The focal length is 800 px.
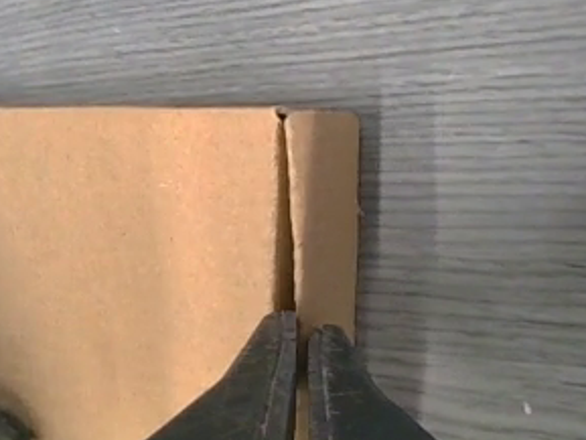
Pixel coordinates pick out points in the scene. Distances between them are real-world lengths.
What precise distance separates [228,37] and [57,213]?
0.181 ft

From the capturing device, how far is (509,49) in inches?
5.91

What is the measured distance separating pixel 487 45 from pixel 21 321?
122 mm

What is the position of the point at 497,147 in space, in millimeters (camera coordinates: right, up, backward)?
(40, 14, -153)

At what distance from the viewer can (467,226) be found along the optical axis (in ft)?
0.516

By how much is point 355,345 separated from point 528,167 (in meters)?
0.053

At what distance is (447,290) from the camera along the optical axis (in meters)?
0.161

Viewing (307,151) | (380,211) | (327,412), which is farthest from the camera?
(380,211)

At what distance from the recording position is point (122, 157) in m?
0.162

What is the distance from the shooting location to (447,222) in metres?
0.160

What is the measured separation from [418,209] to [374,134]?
1.8cm

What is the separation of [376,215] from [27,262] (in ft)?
0.265

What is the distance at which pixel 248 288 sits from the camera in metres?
0.149

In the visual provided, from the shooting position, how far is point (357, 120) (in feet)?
0.538

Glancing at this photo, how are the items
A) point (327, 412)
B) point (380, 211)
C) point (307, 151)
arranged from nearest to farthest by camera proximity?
point (327, 412), point (307, 151), point (380, 211)

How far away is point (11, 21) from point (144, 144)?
89mm

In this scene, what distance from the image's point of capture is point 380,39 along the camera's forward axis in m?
0.164

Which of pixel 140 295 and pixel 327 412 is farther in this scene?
pixel 140 295

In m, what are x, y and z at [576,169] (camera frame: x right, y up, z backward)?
(0.052, 0.009, -0.145)

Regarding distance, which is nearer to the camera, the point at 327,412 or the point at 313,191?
the point at 327,412

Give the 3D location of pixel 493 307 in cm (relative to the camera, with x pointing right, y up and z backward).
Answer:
(4.0, -1.7, -15.6)

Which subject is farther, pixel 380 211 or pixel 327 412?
pixel 380 211

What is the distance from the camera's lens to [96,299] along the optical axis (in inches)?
6.77
